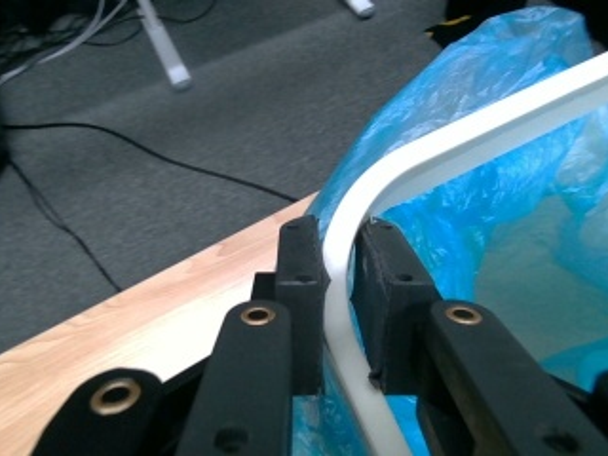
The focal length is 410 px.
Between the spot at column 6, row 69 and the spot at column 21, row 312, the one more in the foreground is the spot at column 21, row 312.
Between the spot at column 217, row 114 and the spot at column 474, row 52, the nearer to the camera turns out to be the spot at column 474, row 52.
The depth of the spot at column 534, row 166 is 5.1 inches.
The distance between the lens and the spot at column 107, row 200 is 49.1 inches.
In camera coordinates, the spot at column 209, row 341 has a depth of 16.2 inches.
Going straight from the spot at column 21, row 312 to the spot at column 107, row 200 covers 15.2 inches.
